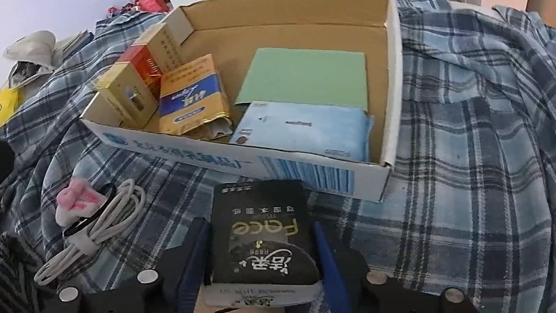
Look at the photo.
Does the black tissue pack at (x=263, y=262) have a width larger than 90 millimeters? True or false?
False.
